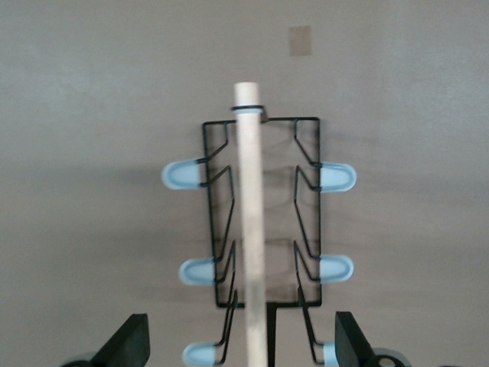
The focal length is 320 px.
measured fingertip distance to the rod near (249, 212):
0.065 m
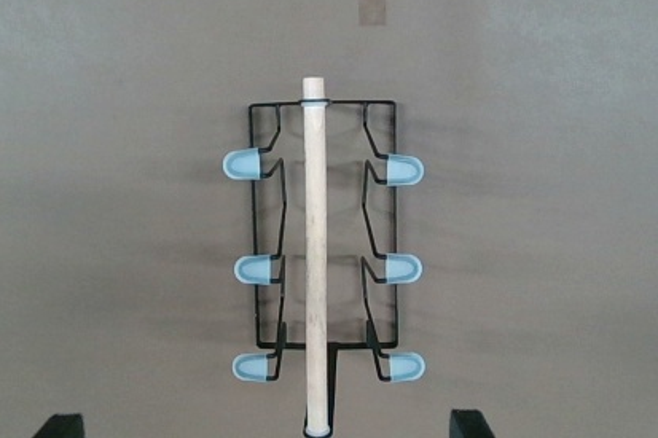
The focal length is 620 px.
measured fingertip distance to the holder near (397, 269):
0.268 m
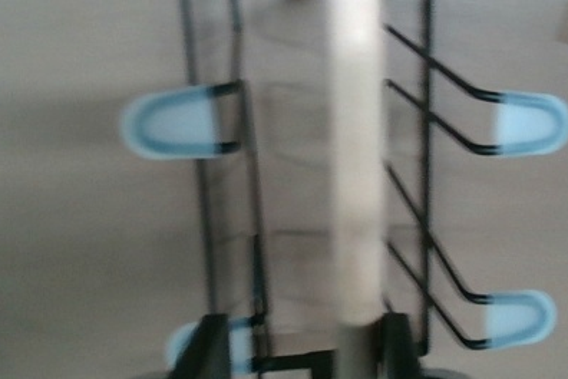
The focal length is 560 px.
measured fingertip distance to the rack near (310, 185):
0.165 m
